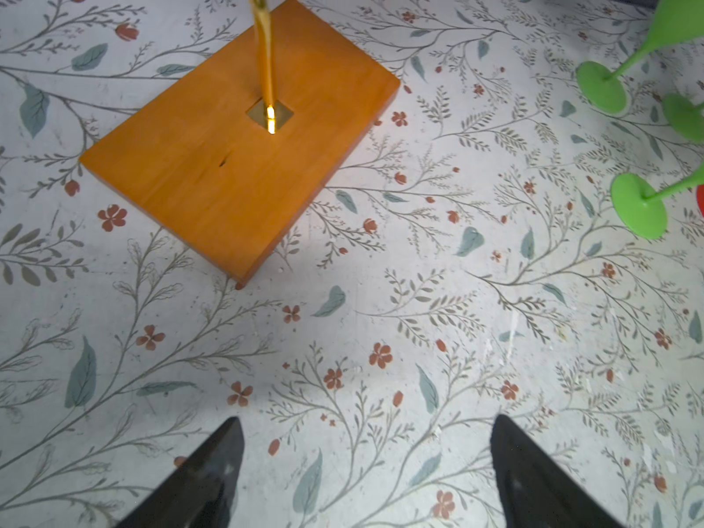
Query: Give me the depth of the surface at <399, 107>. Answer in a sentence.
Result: The camera sees the surface at <399, 107> at a depth of 27.9 centimeters.
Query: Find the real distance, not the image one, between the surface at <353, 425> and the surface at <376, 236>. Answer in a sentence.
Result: Between the surface at <353, 425> and the surface at <376, 236>, the distance is 12.8 centimeters.
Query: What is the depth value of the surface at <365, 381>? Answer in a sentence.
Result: The surface at <365, 381> is at a depth of 20.2 centimeters.
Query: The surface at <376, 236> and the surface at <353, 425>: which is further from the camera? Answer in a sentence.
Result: Between the surface at <353, 425> and the surface at <376, 236>, the one that lies farther from the camera is the surface at <376, 236>.
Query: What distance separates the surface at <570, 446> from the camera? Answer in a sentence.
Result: The estimated depth of the surface at <570, 446> from the camera is 21.7 centimeters.
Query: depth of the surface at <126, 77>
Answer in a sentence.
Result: The surface at <126, 77> appears at a camera distance of 23.0 centimeters.
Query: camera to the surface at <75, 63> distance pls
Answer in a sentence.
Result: The z-distance from the camera to the surface at <75, 63> is 22.5 centimeters.
